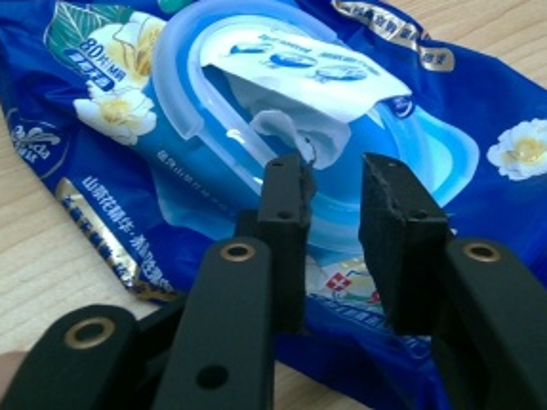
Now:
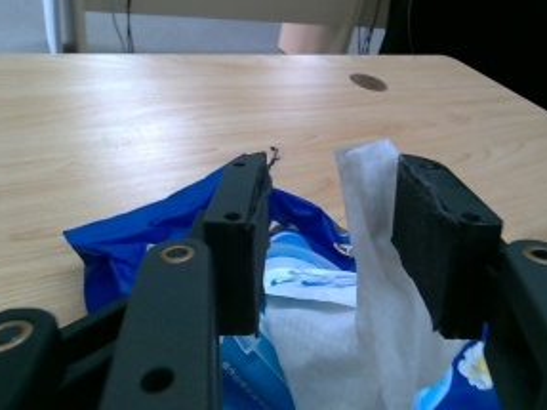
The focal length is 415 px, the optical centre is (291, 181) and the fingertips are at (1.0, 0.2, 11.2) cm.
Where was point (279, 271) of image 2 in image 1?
[246, 35]
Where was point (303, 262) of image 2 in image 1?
[285, 24]
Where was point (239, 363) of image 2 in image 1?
[179, 152]
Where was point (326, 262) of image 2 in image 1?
[320, 25]
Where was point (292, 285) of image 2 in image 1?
[256, 59]
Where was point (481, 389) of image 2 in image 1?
[512, 181]
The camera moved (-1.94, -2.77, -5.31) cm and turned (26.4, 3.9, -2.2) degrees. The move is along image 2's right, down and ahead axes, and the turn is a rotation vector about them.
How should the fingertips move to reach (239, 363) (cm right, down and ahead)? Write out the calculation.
Same point in image 1: (179, 152)
Lens distortion: small
Without the rotation = (179, 152) rotated by (-26.4, -3.9, 2.2) degrees = (135, 348)
Disparity in x = 135 - 239 = -104 px
Pixels from centre = 135 - 291 = -156 px
Depth = (focal length * move right - pixels from centre * move ahead) / disparity = (415 * (-1.94) - (-156) * (-5.31)) / (-104) = (-805.1 - 828.36) / (-104) = -1633.46 / (-104) = 15.7 cm
Right of the camera = (x - centre x) * depth / focal length = (239 - 291) * 15.7 / 415 = -2.0 cm
Down from the camera = (y - centre y) * depth / focal length = (363 - 181) * 15.7 / 415 = 6.9 cm
Offset = (right, down, depth) - fingertips = (-2.0, 6.9, 15.7) - (1.0, 0.2, 11.2) = (-3.0, 6.7, 4.5) cm
Between the fingers? no
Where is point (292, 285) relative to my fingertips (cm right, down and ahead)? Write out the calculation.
Same point in image 1: (256, 59)
Lens distortion: small
Without the rotation = (256, 59) rotated by (-26.4, -3.9, 2.2) degrees = (229, 252)
Disparity in x = 229 - 292 = -63 px
Pixels from centre = 229 - 291 = -62 px
Depth = (focal length * move right - pixels from centre * move ahead) / disparity = (415 * (-1.94) - (-62) * (-5.31)) / (-63) = (-805.1 - 329.22) / (-63) = -1134.32 / (-63) = 18.0 cm
Right of the camera = (x - centre x) * depth / focal length = (292 - 291) * 18.0 / 415 = 0.0 cm
Down from the camera = (y - centre y) * depth / focal length = (285 - 181) * 18.0 / 415 = 4.5 cm
Offset = (right, down, depth) - fingertips = (0.0, 4.5, 18.0) - (1.0, 0.2, 11.2) = (-1.0, 4.3, 6.8) cm
Between the fingers? no
